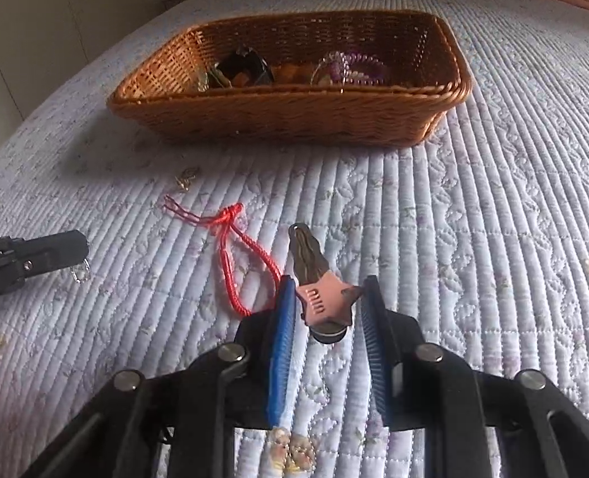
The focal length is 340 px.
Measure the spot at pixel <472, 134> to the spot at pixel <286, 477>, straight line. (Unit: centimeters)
Roughly 27.5 centimeters in a straight line.

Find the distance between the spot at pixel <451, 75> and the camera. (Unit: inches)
7.8 inches, roughly.

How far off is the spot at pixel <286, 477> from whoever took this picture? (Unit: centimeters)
Close to 12.9 centimeters.

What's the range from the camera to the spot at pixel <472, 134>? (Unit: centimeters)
Roughly 25.0 centimeters.

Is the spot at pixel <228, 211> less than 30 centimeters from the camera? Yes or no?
yes

